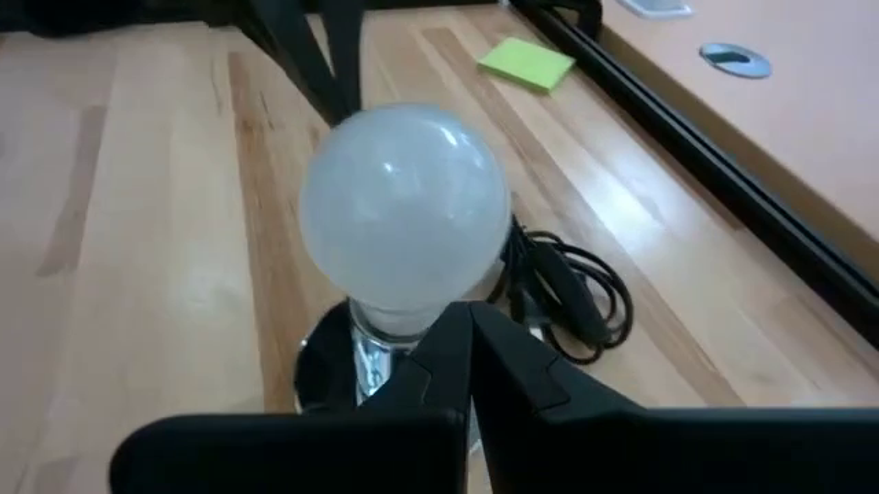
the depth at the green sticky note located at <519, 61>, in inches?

17.3

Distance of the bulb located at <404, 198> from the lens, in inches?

5.1

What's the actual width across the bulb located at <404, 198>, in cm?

6.5

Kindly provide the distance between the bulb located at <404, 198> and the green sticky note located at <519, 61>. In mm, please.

365

